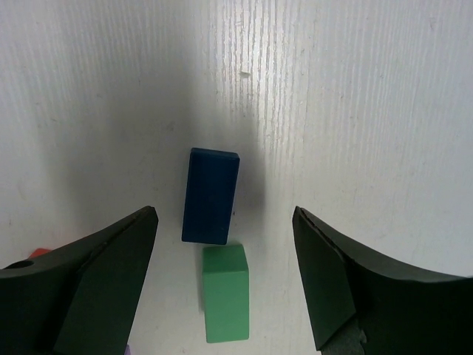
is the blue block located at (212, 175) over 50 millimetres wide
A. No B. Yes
A

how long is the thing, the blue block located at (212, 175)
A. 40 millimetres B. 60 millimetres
B

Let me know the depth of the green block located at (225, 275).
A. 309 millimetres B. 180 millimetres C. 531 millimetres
B

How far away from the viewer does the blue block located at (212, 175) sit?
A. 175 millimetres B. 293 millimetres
A

